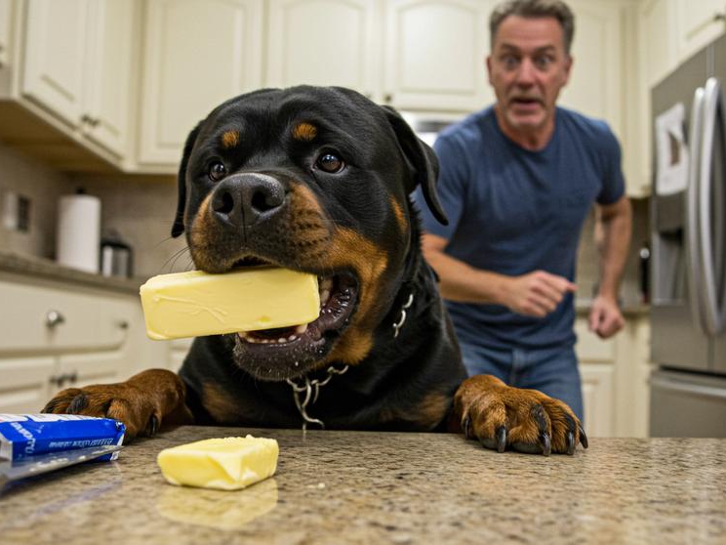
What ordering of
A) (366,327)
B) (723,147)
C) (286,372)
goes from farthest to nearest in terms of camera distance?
1. (723,147)
2. (366,327)
3. (286,372)

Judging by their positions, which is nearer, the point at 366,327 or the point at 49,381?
the point at 366,327

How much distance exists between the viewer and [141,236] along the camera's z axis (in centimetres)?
503

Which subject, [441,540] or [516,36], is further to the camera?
[516,36]

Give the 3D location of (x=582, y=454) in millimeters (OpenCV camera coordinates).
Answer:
(254, 211, 856)

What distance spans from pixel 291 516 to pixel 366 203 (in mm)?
845

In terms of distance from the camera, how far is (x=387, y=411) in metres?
1.28

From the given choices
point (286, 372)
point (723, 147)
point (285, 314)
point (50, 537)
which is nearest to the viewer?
point (50, 537)

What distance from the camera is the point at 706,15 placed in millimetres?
3603

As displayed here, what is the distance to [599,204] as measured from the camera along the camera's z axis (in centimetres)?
263

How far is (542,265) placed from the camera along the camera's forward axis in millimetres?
2383

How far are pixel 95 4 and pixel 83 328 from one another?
1835mm

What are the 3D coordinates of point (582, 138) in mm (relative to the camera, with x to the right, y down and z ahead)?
(713, -437, 2406)

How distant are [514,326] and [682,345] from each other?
1126mm

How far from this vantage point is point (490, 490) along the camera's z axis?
602mm

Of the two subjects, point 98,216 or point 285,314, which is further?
point 98,216

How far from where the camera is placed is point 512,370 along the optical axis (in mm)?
2277

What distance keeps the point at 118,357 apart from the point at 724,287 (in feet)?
8.93

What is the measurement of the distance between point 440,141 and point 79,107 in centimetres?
230

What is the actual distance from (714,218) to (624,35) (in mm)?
2395

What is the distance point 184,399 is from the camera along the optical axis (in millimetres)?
1307

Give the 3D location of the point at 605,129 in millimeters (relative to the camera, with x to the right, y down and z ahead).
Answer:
(809, -478, 2468)

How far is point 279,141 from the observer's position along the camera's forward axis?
1276 millimetres
